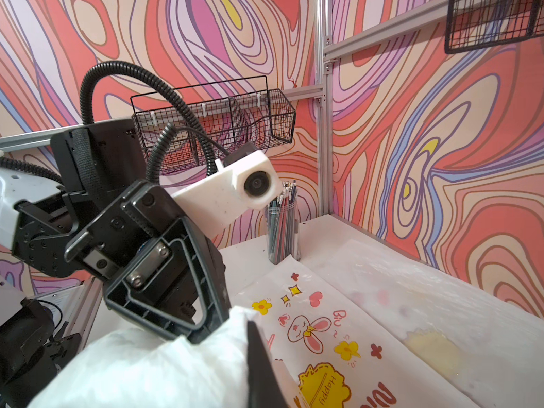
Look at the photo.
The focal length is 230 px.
The camera depth at point (259, 344) is 0.078 m.
In terms of distance to the camera, between point (503, 21) and point (389, 62) the larger belongs to point (389, 62).
Measured from the camera, point (322, 15) is 0.652 m away.
Seen from the camera, point (188, 208) lies at a depth of 0.171 m.
Checking point (432, 351) against point (485, 182), the farther from the camera turns out to be point (485, 182).
Point (322, 15) and point (503, 21) sit about 0.405 m from each other.
